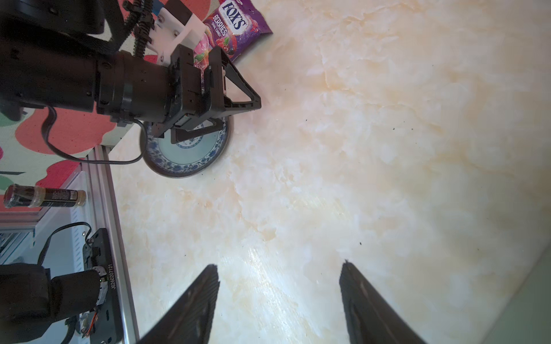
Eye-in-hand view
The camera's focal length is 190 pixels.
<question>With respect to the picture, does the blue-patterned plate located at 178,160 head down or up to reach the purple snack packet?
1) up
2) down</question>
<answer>1</answer>
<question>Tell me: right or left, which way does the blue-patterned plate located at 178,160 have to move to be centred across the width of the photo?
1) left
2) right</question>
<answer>2</answer>
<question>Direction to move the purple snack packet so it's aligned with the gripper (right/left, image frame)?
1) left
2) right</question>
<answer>2</answer>
